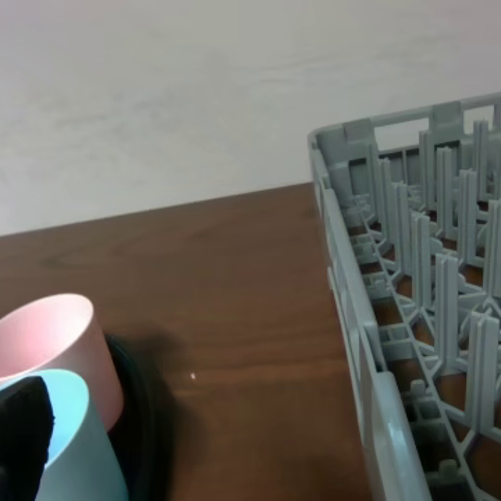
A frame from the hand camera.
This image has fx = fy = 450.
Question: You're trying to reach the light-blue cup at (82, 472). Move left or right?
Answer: Left for the light-blue cup at (82, 472).

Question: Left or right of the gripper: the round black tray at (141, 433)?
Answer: Left, that's it.

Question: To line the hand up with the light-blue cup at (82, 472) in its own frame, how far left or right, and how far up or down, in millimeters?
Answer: To line the gripper up with the light-blue cup at (82, 472) in its own frame, it should move 91 mm to the left and 110 mm down.

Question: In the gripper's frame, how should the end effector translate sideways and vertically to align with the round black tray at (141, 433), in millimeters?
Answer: It's 87 mm to the left and 151 mm down in the gripper's frame.

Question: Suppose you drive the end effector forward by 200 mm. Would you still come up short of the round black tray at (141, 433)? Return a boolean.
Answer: False

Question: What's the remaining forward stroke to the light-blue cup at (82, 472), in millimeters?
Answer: Approximately 74 mm.

